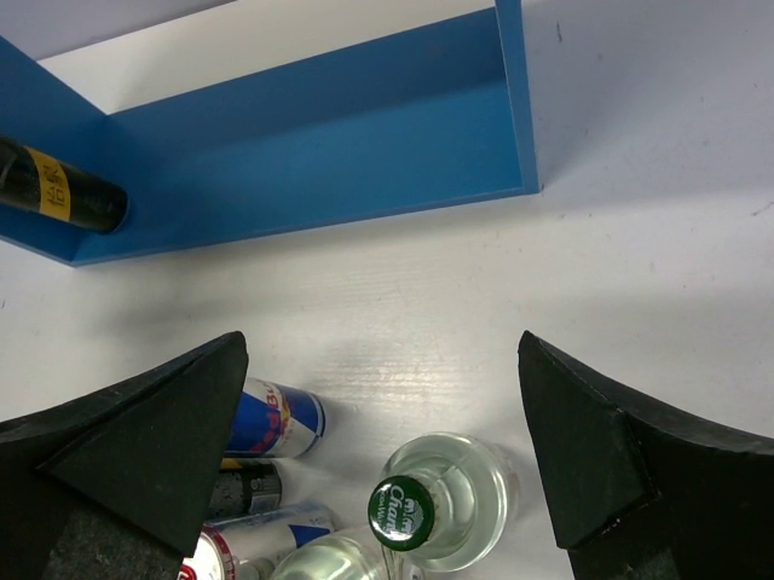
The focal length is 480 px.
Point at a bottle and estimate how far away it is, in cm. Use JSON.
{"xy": [442, 506], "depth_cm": 18.5}
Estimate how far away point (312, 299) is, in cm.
41.9
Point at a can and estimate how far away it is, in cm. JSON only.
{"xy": [281, 419], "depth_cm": 31.9}
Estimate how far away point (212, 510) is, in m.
0.293
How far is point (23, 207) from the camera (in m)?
0.433
